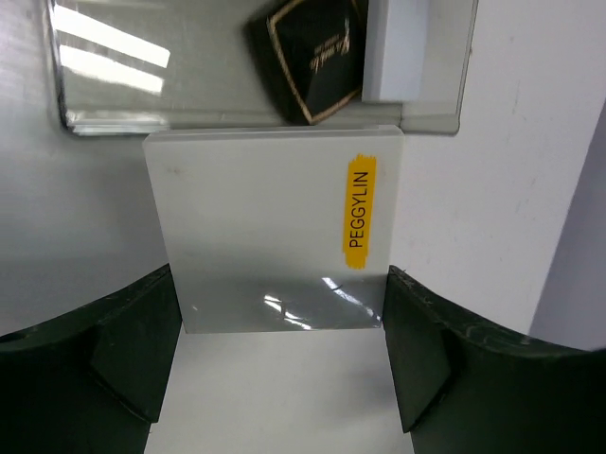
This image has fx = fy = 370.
How far from the camera would you say point 594,236 is?
A: 84.7 centimetres B: 60.5 centimetres
B
i need the depth for point 78,351
A: 13.9 centimetres B: 7.8 centimetres
B
What's the distance to point 261,148 from the camera position?
A: 5.4 centimetres B: 10.9 centimetres
B
Point 571,236 is how far from the camera?
A: 62.4 centimetres B: 28.8 centimetres
A
Find the depth of point 196,331.
A: 9.1 centimetres B: 13.9 centimetres
B
Checking: how far is point 296,323 from my camera right now?
A: 13.9 centimetres B: 25.4 centimetres C: 46.4 centimetres
A
how far between point 78,351 and point 594,236
A: 160.8 centimetres B: 75.2 centimetres C: 35.2 centimetres D: 343.8 centimetres
B
